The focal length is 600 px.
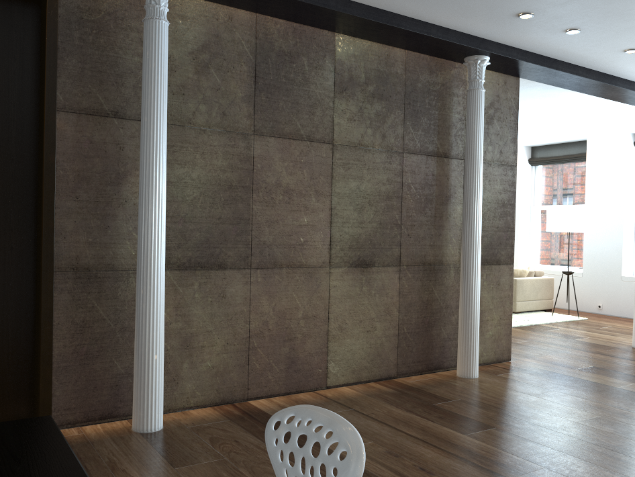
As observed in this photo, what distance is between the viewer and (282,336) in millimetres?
4637

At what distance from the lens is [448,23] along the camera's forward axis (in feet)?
15.8

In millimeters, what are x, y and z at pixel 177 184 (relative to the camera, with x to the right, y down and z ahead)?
(-974, -376, 4143)

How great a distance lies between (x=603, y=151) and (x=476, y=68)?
5.69 m

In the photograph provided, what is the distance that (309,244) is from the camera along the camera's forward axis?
4745 mm

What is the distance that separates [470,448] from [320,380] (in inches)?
60.0

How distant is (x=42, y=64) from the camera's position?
3772 millimetres

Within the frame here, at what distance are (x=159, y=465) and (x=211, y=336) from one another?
1186 mm

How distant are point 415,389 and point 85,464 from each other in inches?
106

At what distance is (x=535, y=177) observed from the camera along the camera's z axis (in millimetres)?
11486

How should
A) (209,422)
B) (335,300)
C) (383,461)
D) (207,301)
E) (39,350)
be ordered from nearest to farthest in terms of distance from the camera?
(383,461) < (39,350) < (209,422) < (207,301) < (335,300)

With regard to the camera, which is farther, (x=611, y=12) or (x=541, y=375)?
(x=541, y=375)

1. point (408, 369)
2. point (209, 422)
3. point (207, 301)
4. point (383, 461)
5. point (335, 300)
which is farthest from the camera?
point (408, 369)

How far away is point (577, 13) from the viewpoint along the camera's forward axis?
4.53 metres

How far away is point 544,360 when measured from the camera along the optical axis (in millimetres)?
6211

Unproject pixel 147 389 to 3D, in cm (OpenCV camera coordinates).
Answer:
(-107, 95, 376)

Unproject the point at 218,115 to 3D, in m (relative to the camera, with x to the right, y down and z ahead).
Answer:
(-0.71, -0.88, 4.29)

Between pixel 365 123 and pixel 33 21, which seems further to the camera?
pixel 365 123

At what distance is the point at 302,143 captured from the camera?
4.69m

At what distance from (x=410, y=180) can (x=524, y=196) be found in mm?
6874

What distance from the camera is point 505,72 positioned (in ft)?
19.2

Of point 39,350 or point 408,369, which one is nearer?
point 39,350

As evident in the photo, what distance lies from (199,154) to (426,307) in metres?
2.53
